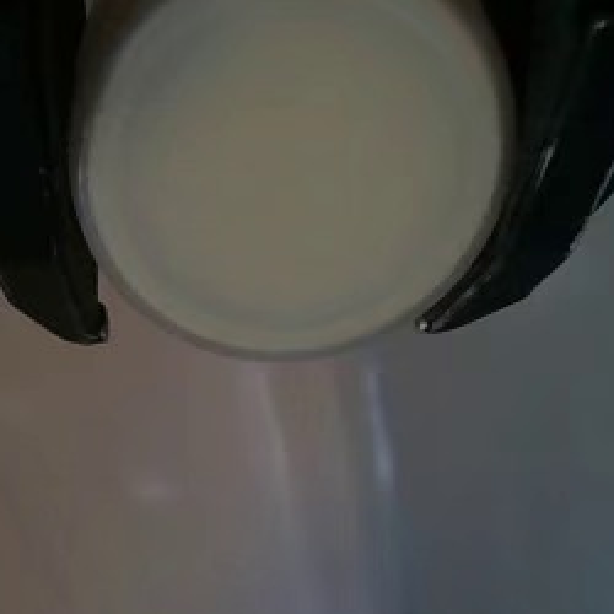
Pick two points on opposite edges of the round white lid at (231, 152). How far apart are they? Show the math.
Real span ≈ 3.4 cm
Opposite edges: (79, 152), (504, 152)
Span in the image = 504 − 79 = 425 px
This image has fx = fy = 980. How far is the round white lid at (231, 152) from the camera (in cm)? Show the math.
Depth = focal length × real span ÷ span in the image = 980 × 3.4 ÷ 425 = 7.8 cm
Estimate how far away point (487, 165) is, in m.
0.08
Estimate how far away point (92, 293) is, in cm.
9.4
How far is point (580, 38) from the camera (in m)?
0.07
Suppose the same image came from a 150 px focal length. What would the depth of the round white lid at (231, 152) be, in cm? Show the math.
Depth = focal length × real span ÷ span in the image = 150 × 3.4 ÷ 425 = 1.2 cm
